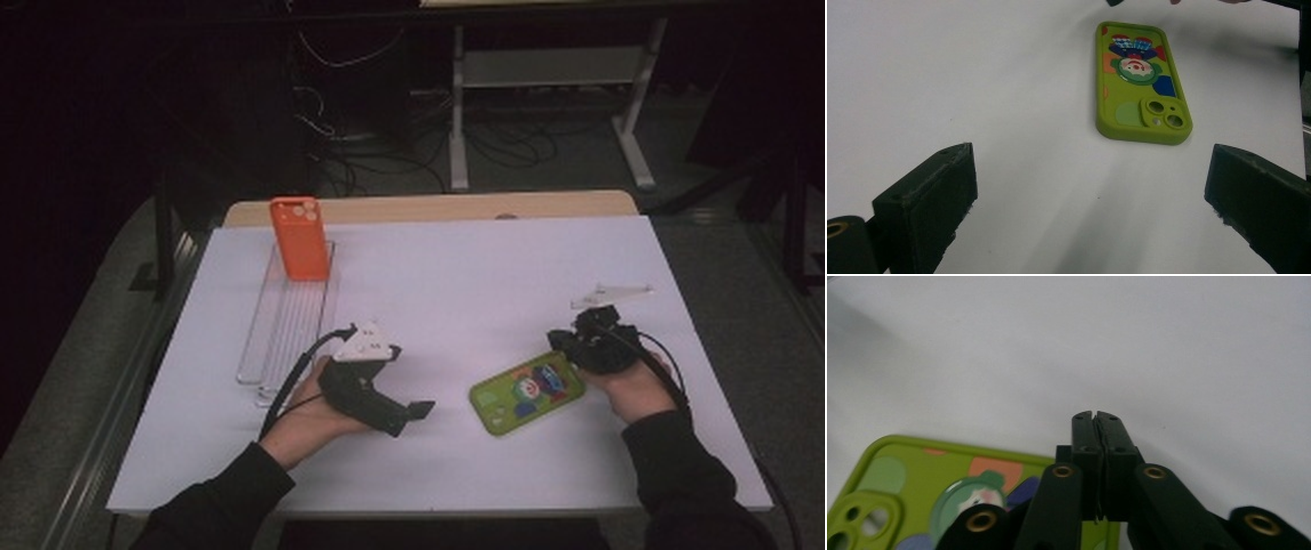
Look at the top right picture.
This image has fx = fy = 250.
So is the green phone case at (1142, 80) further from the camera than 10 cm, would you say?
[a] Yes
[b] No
a

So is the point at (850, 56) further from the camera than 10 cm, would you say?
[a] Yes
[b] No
a

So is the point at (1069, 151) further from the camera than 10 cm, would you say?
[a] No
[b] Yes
b

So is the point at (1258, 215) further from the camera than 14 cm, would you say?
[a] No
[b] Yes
a

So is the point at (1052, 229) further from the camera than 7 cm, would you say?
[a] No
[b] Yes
b

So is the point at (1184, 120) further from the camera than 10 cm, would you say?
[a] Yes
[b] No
a

